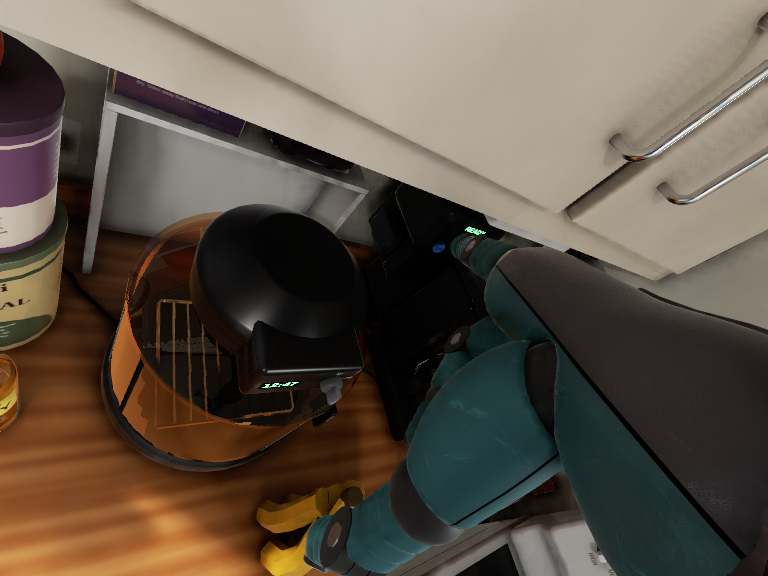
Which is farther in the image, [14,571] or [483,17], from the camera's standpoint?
[14,571]

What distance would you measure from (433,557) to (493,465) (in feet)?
2.82

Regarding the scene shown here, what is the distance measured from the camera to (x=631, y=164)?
0.36 m

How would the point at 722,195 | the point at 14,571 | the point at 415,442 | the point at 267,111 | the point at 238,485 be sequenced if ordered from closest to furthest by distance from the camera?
the point at 415,442, the point at 267,111, the point at 14,571, the point at 722,195, the point at 238,485

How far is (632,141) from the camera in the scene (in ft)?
1.01

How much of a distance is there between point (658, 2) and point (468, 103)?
114 mm

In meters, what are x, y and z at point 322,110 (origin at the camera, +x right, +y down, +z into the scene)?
(-0.038, -0.111, 0.228)

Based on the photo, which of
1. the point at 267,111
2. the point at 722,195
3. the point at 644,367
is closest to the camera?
the point at 644,367

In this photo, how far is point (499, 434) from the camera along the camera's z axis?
0.08 meters

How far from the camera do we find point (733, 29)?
0.776ft

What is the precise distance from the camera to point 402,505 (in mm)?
92

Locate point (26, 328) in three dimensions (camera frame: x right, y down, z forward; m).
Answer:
(-0.447, 0.051, 0.457)

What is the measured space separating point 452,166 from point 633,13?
139mm

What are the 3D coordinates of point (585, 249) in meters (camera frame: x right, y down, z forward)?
(0.288, -0.055, 0.523)

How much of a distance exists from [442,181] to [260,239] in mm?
192

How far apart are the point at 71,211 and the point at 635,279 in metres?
1.07

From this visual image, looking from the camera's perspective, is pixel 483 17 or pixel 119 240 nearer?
pixel 483 17

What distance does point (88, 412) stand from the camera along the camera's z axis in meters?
0.48

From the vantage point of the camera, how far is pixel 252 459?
563 millimetres

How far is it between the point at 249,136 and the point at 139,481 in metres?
0.47

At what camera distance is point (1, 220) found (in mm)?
321

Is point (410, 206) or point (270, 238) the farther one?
point (410, 206)

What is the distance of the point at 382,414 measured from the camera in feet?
2.52
